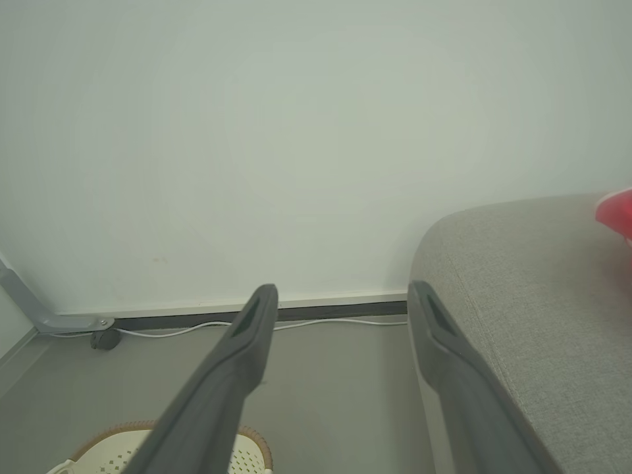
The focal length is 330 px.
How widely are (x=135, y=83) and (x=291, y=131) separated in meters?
0.283

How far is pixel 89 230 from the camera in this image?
77.2 cm

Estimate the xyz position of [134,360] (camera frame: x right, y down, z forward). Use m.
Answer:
(-0.454, 0.310, 0.816)

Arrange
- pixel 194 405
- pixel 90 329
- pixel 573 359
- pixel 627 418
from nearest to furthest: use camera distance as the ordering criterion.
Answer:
pixel 194 405 → pixel 627 418 → pixel 573 359 → pixel 90 329

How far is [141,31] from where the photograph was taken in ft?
1.845

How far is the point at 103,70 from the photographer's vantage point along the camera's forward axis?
0.599 m

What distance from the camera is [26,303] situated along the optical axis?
839 millimetres

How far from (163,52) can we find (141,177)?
9.55 inches

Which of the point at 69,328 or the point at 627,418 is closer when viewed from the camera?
the point at 627,418

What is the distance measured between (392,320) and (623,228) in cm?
62.9

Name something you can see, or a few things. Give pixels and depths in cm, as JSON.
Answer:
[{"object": "seat", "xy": [550, 315], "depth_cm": 26.3}]

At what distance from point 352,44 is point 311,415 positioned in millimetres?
659

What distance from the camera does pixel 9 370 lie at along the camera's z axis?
798 millimetres

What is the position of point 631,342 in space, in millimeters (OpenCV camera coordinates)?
(234, 77, 215)

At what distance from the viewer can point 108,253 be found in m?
0.802

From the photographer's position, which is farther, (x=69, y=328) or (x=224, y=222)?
(x=69, y=328)

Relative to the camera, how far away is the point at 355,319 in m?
0.814

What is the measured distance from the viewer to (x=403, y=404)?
0.591 m
